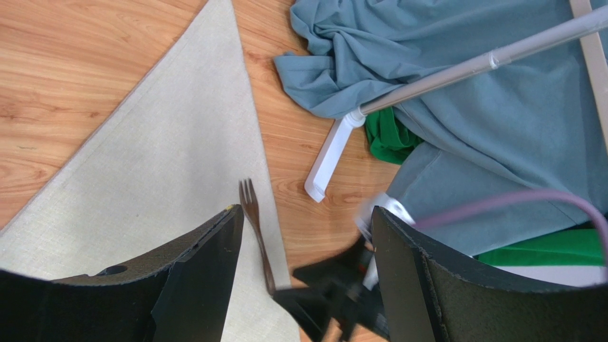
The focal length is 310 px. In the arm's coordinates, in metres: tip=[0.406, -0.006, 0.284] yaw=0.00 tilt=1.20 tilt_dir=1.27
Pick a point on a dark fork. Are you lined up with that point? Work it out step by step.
Dark fork: at (253, 221)
Going straight down, the gripper lands at: (167, 229)
Error right in the picture ~ 0.113 m
Error up in the picture ~ 0.016 m
Picture right, in the arm's axes = (cos(yaw), sin(yaw)) = (cos(0.00), sin(0.00)) = (1.000, 0.000)
Picture up, in the arm's axes = (-sin(yaw), cos(yaw)) = (0.000, 1.000)
Move = error right * picture right + error up * picture up = 0.113 * (1.000, 0.000) + 0.016 * (0.000, 1.000) = (0.113, 0.016) m
Goal = tip + move = (0.406, -0.006) + (0.113, 0.016) = (0.519, 0.010) m
Length of the move = sqrt(0.113**2 + 0.016**2) = 0.114 m
Lined up (within 0.02 m)? 0.114 >= 0.02, so no
